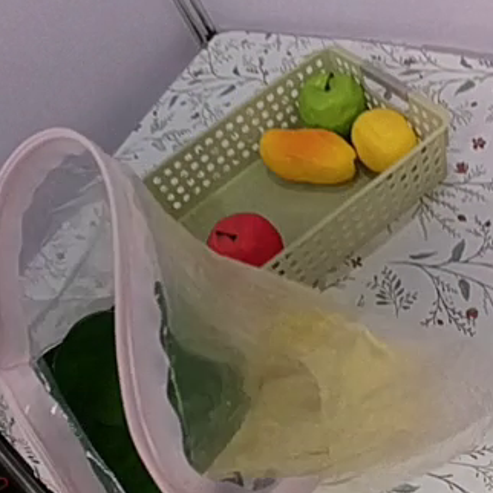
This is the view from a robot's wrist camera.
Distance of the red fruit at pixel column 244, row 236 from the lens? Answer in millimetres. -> 501
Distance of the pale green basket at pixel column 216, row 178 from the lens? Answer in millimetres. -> 629
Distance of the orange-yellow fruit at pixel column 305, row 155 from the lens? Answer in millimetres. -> 555
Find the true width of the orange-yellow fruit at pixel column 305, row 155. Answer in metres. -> 0.060
